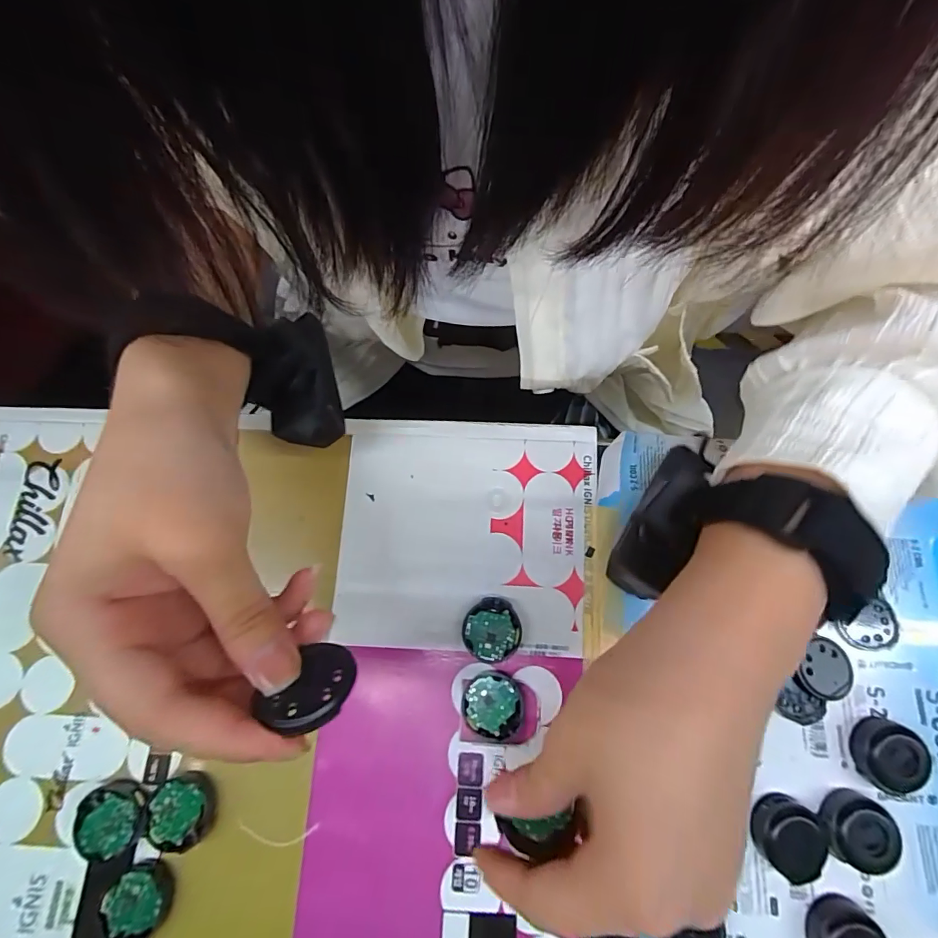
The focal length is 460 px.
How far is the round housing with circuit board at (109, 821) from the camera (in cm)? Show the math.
Endpoints: (111, 781), (111, 859)
Physical size: about 3.7 cm
Size in pixels = 859 - 781 = 78 px
Depth = focal length * physical size / size in pixels = 460 * 3.7 / 78 = 21.8 cm
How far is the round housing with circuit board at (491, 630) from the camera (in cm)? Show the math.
Endpoints: (491, 597), (491, 663)
Physical size: about 3.5 cm
Size in pixels = 663 - 597 = 66 px
Depth = focal length * physical size / size in pixels = 460 * 3.5 / 66 = 24.4 cm
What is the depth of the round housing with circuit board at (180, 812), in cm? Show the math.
Endpoints: (180, 774), (180, 853)
Physical size: about 3.8 cm
Size in pixels = 853 - 774 = 79 px
Depth = focal length * physical size / size in pixels = 460 * 3.8 / 79 = 22.1 cm
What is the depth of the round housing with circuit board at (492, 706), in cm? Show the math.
Endpoints: (493, 670), (493, 741)
Physical size: about 3.6 cm
Size in pixels = 741 - 670 = 71 px
Depth = focal length * physical size / size in pixels = 460 * 3.6 / 71 = 23.3 cm
